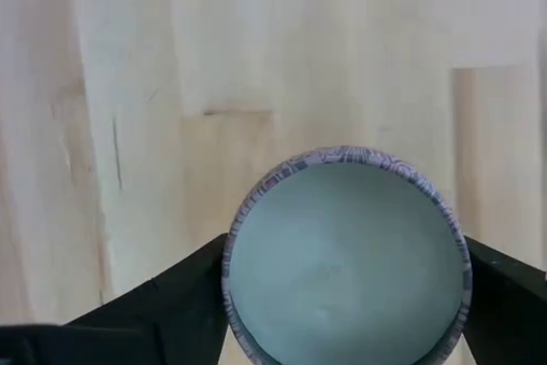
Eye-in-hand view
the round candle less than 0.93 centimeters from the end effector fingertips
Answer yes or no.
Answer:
No.
